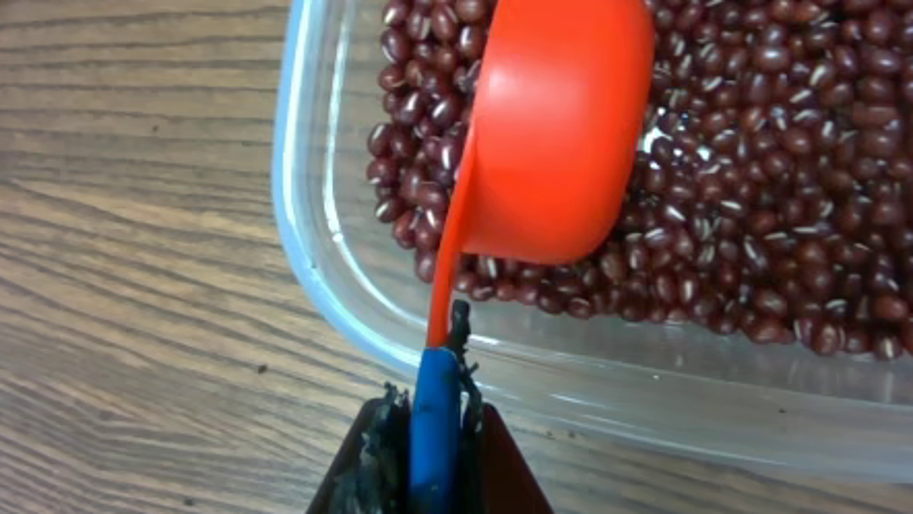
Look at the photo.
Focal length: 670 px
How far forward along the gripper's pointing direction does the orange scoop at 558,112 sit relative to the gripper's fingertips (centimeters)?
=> About 3.9 centimeters.
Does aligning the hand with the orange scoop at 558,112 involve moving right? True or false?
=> True
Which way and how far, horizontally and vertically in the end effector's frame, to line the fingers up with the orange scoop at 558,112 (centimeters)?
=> 1.8 centimeters to the right, 3.5 centimeters up.
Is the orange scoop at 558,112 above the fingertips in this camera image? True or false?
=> True.
